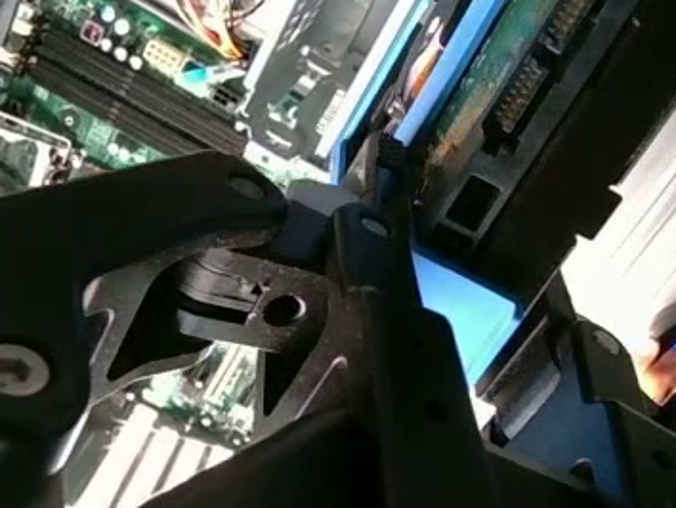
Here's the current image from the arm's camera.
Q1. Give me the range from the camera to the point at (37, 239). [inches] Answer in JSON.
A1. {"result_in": 3.4}

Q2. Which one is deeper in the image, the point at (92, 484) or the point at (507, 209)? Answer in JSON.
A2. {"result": "point at (92, 484)"}

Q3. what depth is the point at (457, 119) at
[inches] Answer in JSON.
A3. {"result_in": 5.4}

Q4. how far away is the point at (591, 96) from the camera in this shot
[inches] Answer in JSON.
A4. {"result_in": 4.6}

